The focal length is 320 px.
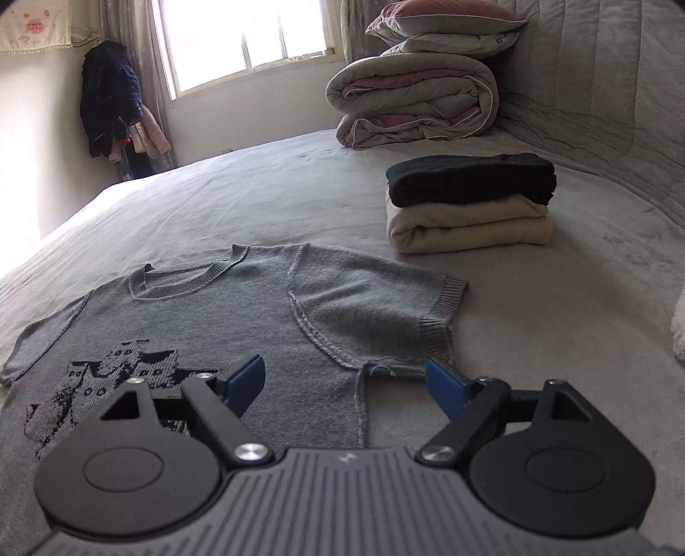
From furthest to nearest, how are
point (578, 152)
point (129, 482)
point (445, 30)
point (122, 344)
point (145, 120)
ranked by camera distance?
point (145, 120)
point (445, 30)
point (578, 152)
point (122, 344)
point (129, 482)

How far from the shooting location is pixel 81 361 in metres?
0.261

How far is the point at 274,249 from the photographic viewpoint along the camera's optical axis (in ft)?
1.253

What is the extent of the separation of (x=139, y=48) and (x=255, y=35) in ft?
3.202

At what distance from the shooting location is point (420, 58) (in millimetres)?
699

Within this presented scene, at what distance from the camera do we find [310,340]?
248mm

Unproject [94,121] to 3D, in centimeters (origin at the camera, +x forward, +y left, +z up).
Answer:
(159.0, 189.0, 122.3)

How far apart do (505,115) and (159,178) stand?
4.787 ft

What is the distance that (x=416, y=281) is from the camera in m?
0.288

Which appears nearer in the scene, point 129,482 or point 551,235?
point 129,482

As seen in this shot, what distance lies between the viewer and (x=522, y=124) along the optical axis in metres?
0.697

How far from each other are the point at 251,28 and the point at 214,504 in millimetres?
2788

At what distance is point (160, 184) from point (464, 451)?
1358 mm

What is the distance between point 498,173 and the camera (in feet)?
0.927

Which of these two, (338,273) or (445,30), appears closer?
(338,273)

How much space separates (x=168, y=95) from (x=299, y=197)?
2.382m

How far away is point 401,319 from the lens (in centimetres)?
22.7

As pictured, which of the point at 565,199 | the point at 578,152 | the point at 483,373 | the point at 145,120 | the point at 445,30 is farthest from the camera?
the point at 145,120

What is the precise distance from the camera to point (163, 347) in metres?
0.264

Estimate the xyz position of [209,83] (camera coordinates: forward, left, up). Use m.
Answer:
(1.950, 1.056, 1.554)

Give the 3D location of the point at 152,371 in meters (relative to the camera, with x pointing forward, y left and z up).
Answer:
(0.235, 0.170, -0.077)

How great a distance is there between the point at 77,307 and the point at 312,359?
412mm

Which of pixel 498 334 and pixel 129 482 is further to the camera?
pixel 498 334
